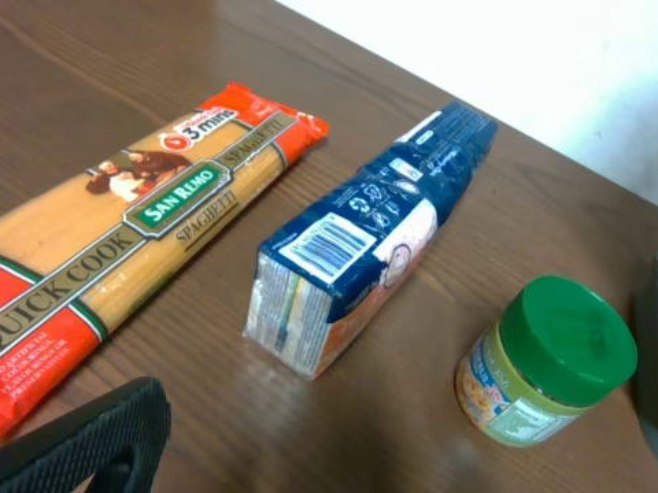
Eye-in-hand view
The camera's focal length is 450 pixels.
the green-lidded jar real width: 6.0 centimetres
depth of the green-lidded jar: 21.5 centimetres
